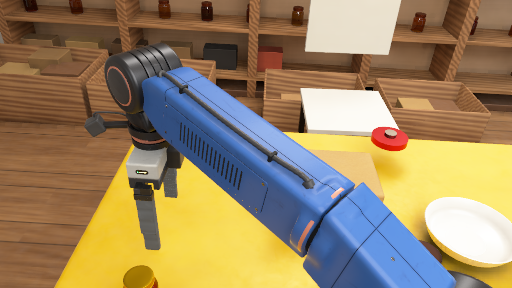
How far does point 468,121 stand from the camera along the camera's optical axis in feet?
8.486

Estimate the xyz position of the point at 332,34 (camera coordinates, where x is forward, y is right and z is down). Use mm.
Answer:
(2112, 408, -584)

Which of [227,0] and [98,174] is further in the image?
[227,0]

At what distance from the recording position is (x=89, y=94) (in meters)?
2.586

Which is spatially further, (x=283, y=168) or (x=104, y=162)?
(x=104, y=162)

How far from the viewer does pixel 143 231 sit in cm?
63.7

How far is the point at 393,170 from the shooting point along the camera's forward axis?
1235mm

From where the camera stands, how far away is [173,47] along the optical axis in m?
3.068

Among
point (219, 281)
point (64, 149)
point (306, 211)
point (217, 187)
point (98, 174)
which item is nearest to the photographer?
point (306, 211)

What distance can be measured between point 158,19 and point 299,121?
4.572 feet

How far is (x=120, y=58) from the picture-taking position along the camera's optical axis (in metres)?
0.518

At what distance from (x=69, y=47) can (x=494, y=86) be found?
10.707ft

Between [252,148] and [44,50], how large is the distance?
2959 millimetres

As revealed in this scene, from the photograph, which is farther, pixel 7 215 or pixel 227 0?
pixel 227 0

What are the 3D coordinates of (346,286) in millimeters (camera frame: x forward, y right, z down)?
(390, 89, 140)

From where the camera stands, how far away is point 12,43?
9.827 ft

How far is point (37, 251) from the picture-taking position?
1.815 metres

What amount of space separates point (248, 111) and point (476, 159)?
43.59 inches

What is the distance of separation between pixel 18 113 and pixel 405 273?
2.916 m

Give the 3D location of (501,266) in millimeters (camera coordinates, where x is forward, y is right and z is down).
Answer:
(938, 581, 290)

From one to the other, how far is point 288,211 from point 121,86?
28.5cm

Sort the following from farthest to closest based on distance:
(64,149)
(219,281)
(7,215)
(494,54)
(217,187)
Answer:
(494,54), (64,149), (7,215), (217,187), (219,281)

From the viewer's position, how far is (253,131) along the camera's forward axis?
45.3cm
